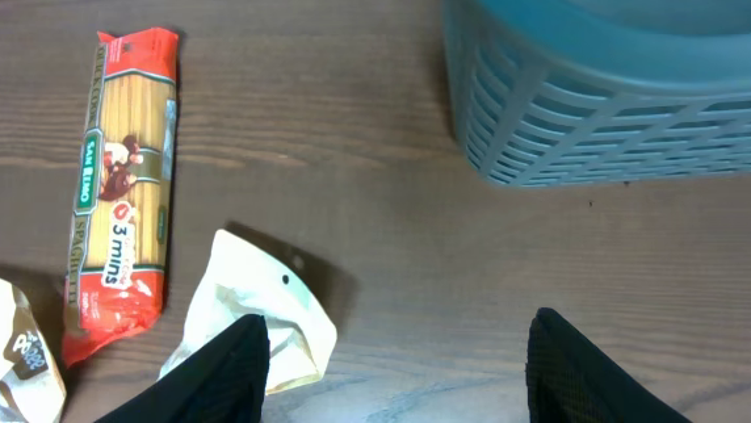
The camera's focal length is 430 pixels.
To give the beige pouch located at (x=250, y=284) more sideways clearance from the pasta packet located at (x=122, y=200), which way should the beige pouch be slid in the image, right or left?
Right
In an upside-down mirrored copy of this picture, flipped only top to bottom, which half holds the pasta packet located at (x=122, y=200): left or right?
Left
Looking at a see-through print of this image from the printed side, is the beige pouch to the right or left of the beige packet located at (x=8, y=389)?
Right
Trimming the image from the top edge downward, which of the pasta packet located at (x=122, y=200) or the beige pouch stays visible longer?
The beige pouch
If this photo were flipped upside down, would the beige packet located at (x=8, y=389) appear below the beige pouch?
No
